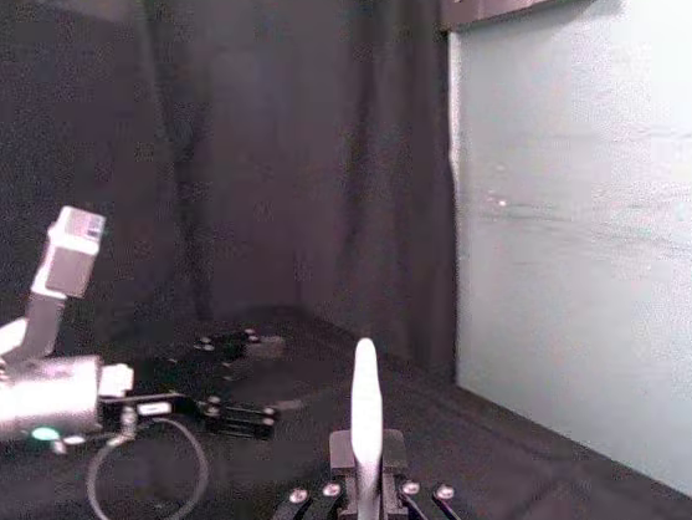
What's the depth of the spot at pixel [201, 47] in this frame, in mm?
714 millimeters.

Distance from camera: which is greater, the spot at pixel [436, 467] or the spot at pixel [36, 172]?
The spot at pixel [36, 172].

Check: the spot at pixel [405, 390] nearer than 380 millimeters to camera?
No.

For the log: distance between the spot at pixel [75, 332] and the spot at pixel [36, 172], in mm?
241 millimeters.

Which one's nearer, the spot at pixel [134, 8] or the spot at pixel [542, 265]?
The spot at pixel [134, 8].

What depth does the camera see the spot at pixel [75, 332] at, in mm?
724 millimeters.

